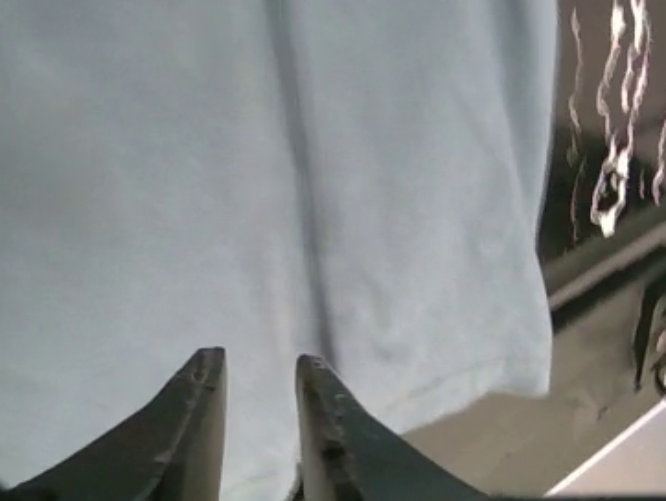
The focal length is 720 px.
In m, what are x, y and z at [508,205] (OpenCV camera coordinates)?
(0.070, -0.018, 0.298)

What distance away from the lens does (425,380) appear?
0.309 m

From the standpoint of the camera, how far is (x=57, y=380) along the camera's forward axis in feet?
0.654

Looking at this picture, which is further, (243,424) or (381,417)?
(381,417)

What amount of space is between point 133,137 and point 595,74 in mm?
197

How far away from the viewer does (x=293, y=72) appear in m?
0.210

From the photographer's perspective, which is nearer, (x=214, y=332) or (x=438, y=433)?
(x=214, y=332)

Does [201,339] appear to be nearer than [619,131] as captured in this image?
Yes

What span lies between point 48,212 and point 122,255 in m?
0.025

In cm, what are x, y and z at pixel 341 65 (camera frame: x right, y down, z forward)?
(0.2, -5.5, 21.9)

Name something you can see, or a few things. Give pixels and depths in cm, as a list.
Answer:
- cloth [138,107]: 18.4 cm

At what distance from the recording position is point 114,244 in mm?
194

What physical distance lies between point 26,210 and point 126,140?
3.1 centimetres

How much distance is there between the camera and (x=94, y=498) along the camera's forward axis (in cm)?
7.2

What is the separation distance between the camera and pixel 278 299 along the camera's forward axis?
0.240 metres

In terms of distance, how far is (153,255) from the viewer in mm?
203

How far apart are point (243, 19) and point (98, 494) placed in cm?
14.9

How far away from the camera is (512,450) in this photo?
377mm
